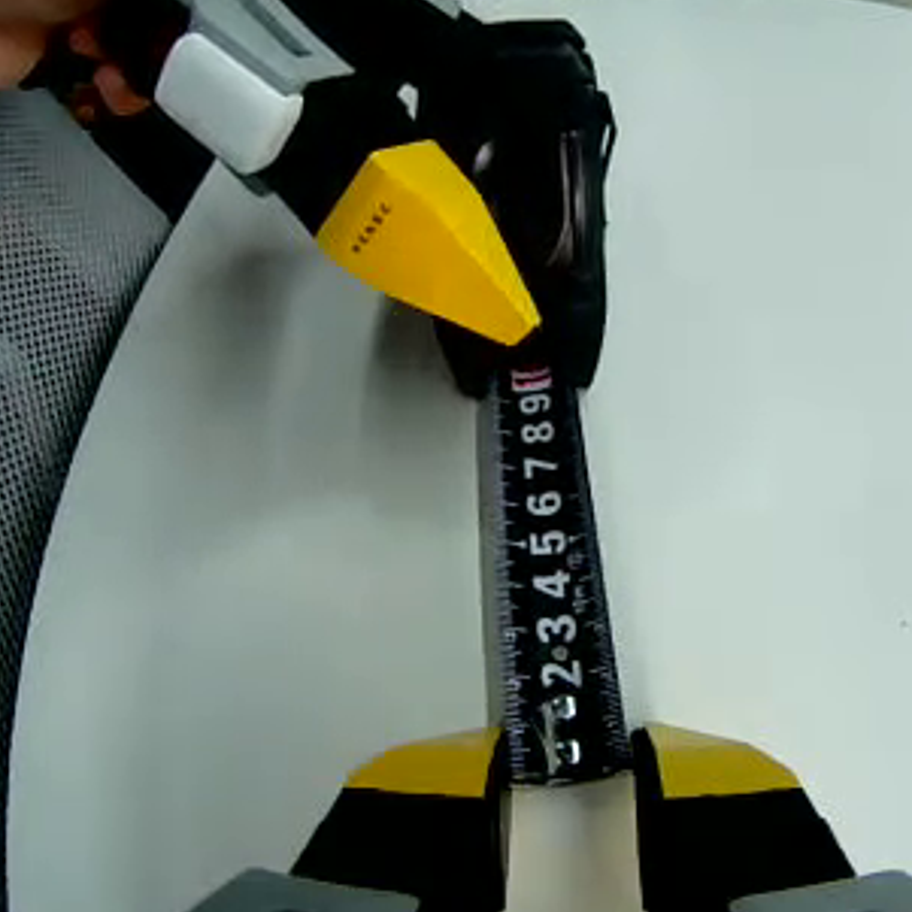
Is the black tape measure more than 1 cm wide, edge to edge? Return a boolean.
True

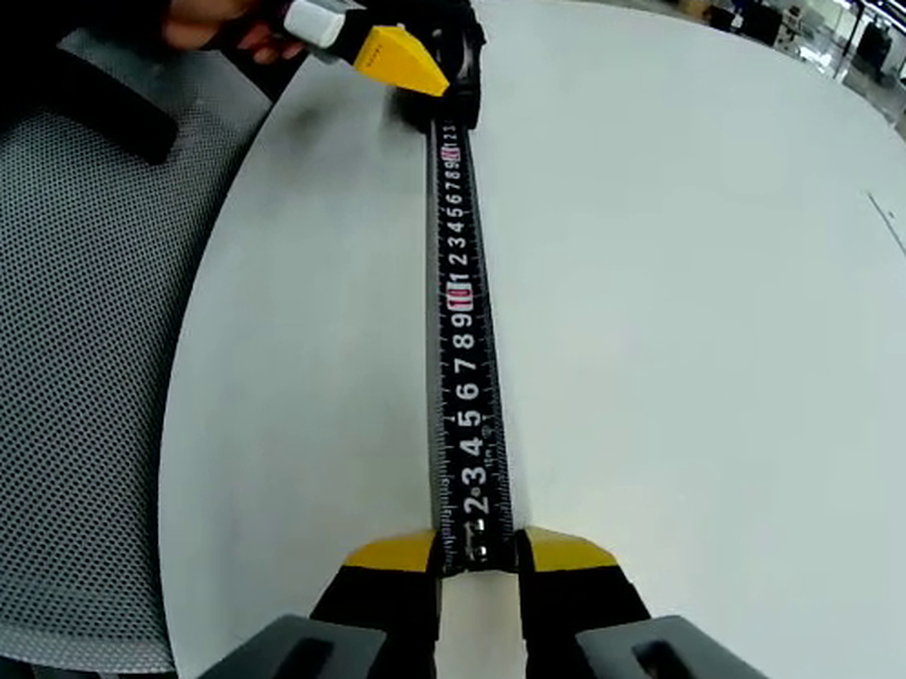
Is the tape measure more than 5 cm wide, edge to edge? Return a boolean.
False

